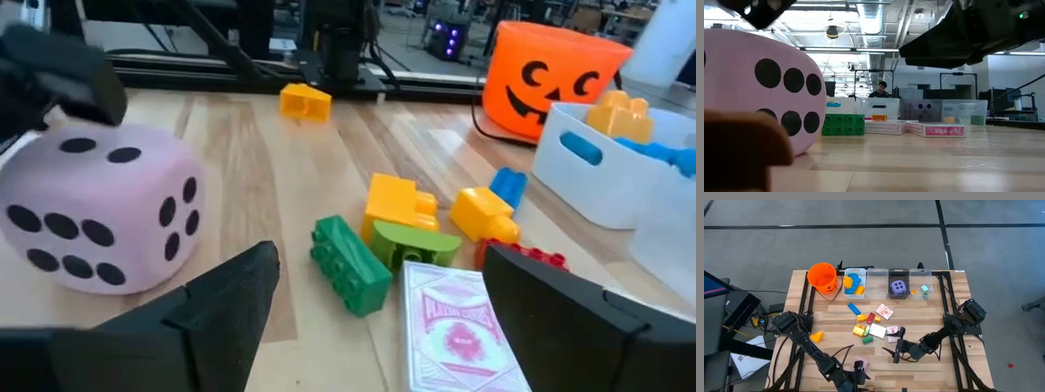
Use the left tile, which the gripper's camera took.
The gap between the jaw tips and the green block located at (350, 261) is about 11.2 centimetres.
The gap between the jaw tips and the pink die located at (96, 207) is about 14.9 centimetres.
